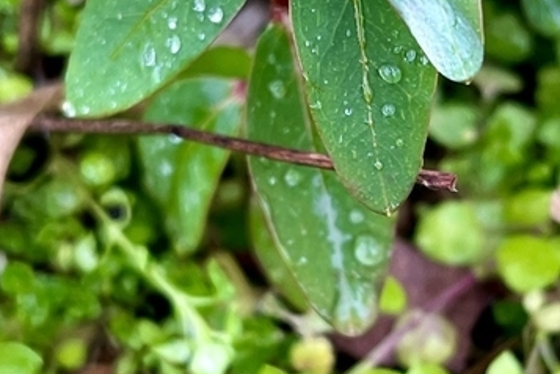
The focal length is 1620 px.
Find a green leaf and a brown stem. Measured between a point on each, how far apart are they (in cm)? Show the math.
Green leaf: at (355, 60), depth ≈ 20.9 cm
Brown stem: at (214, 143), depth ≈ 24.2 cm
Difference in the image plane ≈ 2.4 cm
Depth difference = 24.2 − 20.9 = 3.3 cm
Distance = √(difference in the image plane² + depth difference²) = √(2.4² + 3.3²) = 4.1 cm
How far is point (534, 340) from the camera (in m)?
0.295
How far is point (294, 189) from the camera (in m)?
0.244
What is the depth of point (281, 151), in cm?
23.8
